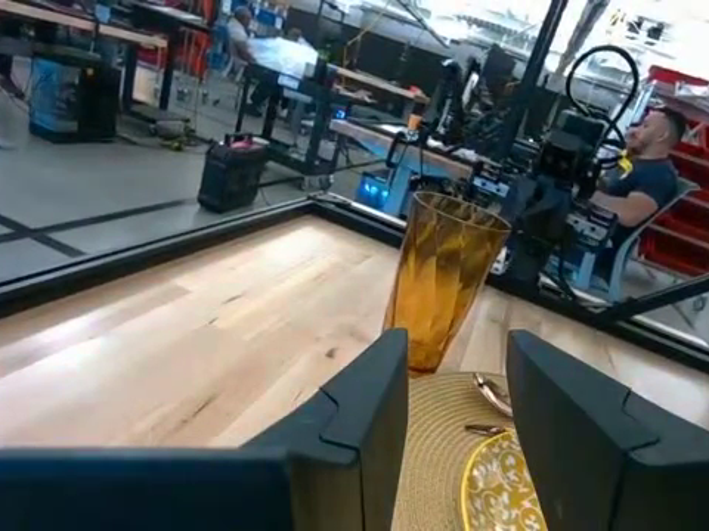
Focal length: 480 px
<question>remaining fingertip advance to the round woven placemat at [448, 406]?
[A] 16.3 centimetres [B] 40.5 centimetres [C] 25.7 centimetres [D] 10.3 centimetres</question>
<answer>C</answer>
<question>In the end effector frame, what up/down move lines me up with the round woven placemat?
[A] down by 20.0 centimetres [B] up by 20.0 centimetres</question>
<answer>A</answer>
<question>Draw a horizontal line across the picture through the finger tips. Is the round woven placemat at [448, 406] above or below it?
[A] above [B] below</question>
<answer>B</answer>
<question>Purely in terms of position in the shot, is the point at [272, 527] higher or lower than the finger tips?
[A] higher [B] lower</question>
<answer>B</answer>
